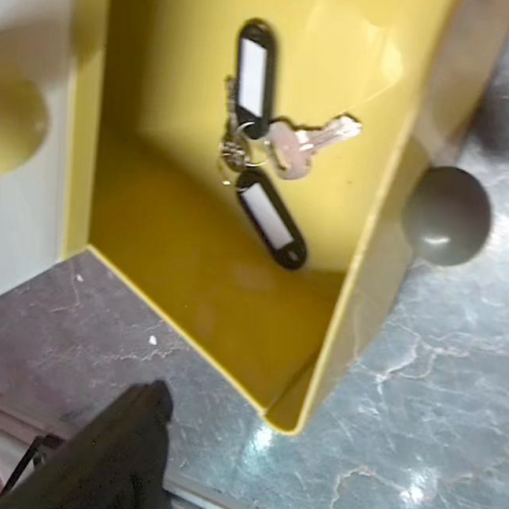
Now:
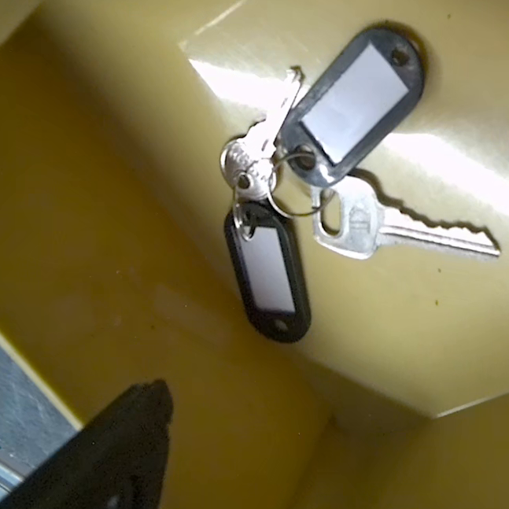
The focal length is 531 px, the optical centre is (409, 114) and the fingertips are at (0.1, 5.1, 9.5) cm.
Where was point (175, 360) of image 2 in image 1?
[257, 318]
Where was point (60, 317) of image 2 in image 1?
[204, 318]
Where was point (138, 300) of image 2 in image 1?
[227, 281]
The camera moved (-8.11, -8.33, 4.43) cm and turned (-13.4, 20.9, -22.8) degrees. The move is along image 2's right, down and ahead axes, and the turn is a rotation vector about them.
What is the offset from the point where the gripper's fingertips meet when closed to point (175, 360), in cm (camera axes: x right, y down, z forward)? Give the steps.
In image 1: (257, 318)
Lens distortion: small
With the camera's turn undone = (257, 318) rotated by (13.4, -20.9, 22.8) degrees = (-29, 88)
Shift in y = 88 − 360 = -272 px
Pixels from centre = 88 − 114 = -26 px
Depth = (focal length × move down − pixels from centre × move ahead) / shift = (531 × (-8.33) − (-26) × 4.43) / (-272) = (-4423.23 − (-115.18)) / (-272) = -4308.05 / (-272) = 15.8 cm
Right of the camera ≈ -7.0 cm
Down from the camera ≈ 6.9 cm
From the fingertips = (right, down, depth) − fingertips = (-7.0, 6.9, 15.8) − (0.1, 5.1, 9.5) = (-7.1, 1.8, 6.3) cm
Would closing now pinch that exact spot? no
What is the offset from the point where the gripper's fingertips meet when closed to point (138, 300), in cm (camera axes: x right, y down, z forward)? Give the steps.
In image 1: (227, 281)
Lens distortion: small
With the camera's turn undone = (227, 281) rotated by (13.4, -20.9, 22.8) degrees = (-59, 34)
Shift in y = 34 − 300 = -266 px
Pixels from centre = 34 − 114 = -80 px
Depth = (focal length × move down − pixels from centre × move ahead) / shift = (531 × (-8.33) − (-80) × 4.43) / (-266) = (-4423.23 − (-354.4)) / (-266) = -4068.83 / (-266) = 15.3 cm
Right of the camera ≈ -7.8 cm
Down from the camera ≈ 5.0 cm
From the fingertips = (right, down, depth) − fingertips = (-7.8, 5.0, 15.3) − (0.1, 5.1, 9.5) = (-7.9, -0.1, 5.8) cm
Would closing now pinch that exact spot? no
